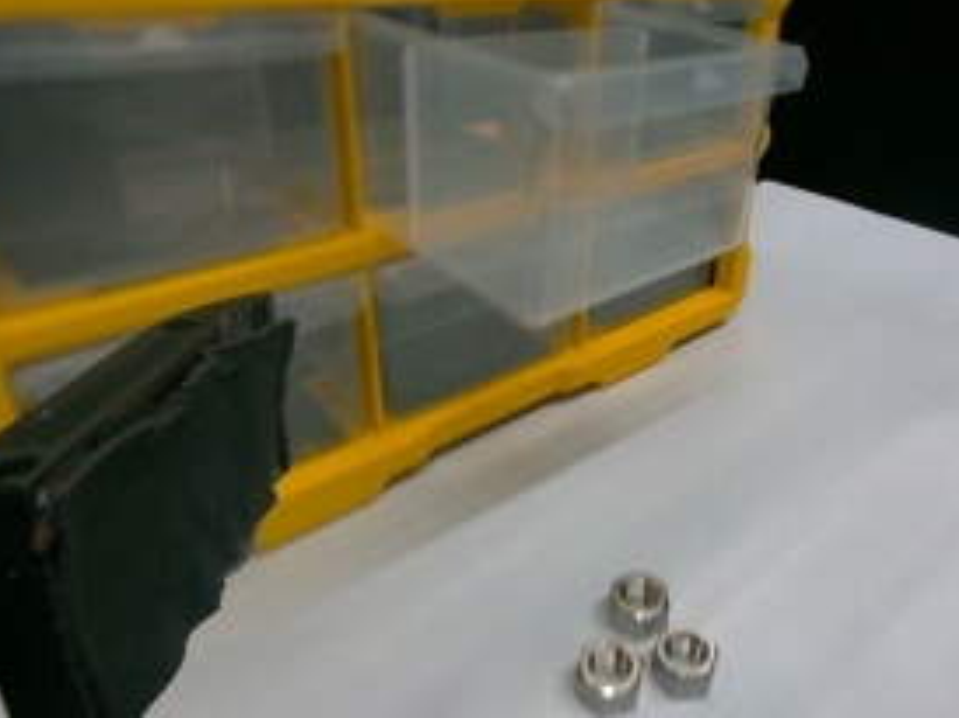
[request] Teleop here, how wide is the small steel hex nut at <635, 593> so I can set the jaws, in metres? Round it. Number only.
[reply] 0.02
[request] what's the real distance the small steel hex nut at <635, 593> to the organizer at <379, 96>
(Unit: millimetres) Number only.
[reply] 204
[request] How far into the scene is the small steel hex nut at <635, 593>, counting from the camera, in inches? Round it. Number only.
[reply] 11
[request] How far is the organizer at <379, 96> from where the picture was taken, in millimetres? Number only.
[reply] 260
